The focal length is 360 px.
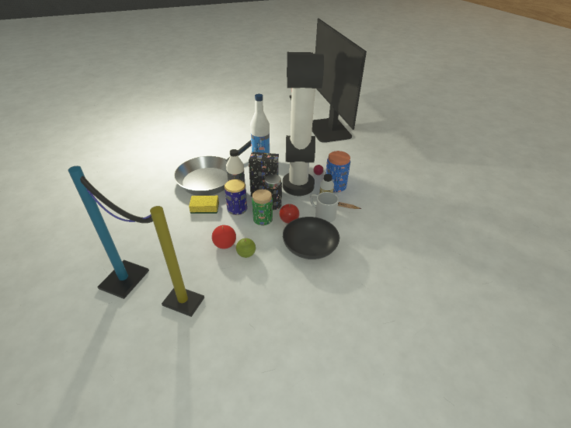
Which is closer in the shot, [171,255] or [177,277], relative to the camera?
[171,255]

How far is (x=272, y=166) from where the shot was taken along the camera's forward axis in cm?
125.7

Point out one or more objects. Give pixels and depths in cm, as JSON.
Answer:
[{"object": "jar", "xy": [274, 189], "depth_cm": 123.3}, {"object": "bottle", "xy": [259, 128], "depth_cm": 138.3}, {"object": "mug", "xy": [325, 210], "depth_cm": 121.5}, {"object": "can", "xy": [235, 196], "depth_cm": 121.6}]

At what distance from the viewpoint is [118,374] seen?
83.4cm

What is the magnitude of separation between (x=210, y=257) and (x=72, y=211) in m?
0.572

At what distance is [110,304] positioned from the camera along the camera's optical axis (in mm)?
982

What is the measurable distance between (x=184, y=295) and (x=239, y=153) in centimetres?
72.7

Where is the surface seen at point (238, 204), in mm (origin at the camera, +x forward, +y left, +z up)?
(1240, 166, 33)

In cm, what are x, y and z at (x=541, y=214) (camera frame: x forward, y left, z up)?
(130.9, -93.4, 0.0)

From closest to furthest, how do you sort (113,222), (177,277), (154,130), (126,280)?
1. (177,277)
2. (126,280)
3. (113,222)
4. (154,130)

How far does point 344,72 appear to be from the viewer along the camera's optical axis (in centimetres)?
148.4

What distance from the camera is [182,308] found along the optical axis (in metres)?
0.957

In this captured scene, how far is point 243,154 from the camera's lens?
158.5cm

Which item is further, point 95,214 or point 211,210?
point 211,210

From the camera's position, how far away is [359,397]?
80.5 cm

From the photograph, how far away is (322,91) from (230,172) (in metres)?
0.756

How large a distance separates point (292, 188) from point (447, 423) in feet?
2.838

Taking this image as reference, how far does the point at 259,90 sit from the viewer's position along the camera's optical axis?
213.6 cm
